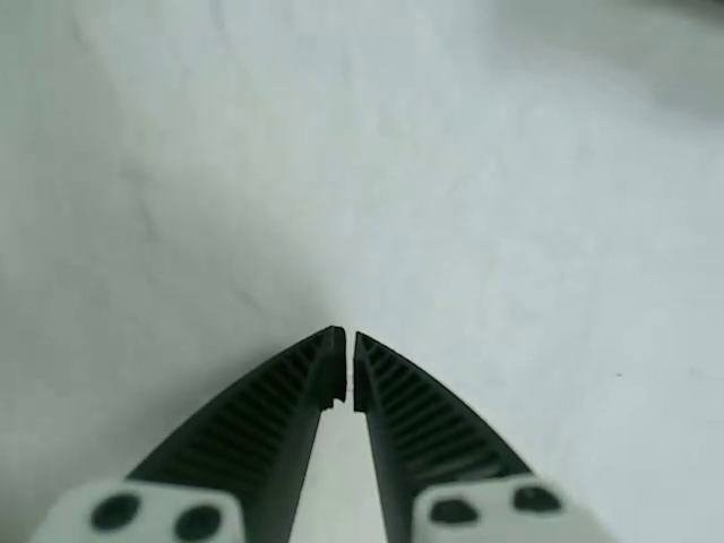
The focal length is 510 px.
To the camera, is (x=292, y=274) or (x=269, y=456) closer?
(x=269, y=456)

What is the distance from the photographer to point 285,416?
0.100 m

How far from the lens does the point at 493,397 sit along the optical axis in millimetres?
141

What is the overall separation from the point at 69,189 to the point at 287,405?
77 millimetres

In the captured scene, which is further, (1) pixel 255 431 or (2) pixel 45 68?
(2) pixel 45 68

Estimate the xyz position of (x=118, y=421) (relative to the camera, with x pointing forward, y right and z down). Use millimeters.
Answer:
(125, -62, 36)

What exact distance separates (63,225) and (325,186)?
0.064 meters

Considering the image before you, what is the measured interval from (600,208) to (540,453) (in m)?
0.072

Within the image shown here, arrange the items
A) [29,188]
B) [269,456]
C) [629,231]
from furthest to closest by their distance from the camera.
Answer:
[629,231], [29,188], [269,456]

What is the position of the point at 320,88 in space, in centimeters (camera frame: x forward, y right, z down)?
(13.6, -1.4, -4.9)

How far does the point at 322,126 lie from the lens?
136mm

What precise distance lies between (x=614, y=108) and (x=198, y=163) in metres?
0.119

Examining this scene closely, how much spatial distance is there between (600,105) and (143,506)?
149 millimetres

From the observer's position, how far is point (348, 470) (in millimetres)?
133

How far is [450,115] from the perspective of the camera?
14.2cm

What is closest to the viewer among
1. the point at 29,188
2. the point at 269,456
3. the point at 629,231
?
the point at 269,456

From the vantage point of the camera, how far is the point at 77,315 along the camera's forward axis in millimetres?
124

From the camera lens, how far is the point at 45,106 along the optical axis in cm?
12.4

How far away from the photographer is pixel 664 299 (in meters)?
0.151

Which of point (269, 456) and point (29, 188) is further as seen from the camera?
point (29, 188)

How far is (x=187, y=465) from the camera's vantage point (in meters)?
0.085

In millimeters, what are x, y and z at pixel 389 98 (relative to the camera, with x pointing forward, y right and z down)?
(139, 5, -47)

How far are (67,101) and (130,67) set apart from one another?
0.017 metres
